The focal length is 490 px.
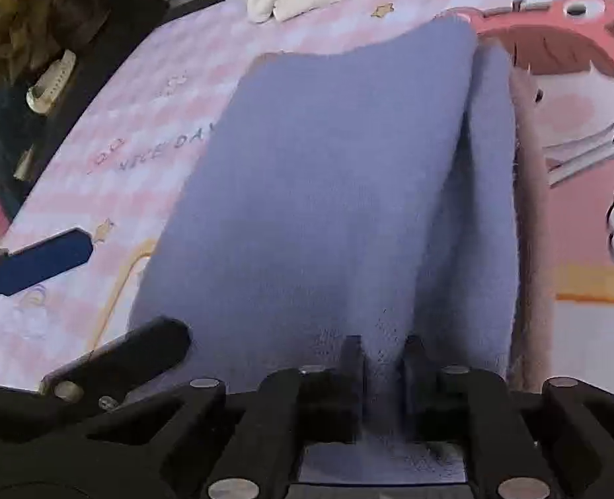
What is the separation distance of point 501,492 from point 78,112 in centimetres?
70.8

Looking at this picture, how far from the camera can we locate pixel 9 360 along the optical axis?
0.396 metres

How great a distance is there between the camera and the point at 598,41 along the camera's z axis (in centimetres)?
23.7

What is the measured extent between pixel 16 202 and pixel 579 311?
0.716 m

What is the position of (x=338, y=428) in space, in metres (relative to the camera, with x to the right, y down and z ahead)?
(0.005, 0.035, 0.091)

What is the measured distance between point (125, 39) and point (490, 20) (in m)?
0.563

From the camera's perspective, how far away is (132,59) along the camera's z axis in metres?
0.649

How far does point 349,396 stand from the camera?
0.095m

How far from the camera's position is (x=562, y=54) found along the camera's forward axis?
0.246 metres

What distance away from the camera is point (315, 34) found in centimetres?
40.1

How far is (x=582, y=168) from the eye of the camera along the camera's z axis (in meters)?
0.204

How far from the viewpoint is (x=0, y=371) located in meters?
0.396

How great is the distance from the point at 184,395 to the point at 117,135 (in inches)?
19.23

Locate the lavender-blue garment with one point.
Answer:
(328, 174)

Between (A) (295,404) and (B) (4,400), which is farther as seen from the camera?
(B) (4,400)

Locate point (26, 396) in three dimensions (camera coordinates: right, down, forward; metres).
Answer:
(-0.085, 0.044, 0.126)

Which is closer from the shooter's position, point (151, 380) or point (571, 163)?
point (151, 380)

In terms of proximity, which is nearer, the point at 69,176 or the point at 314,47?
the point at 314,47
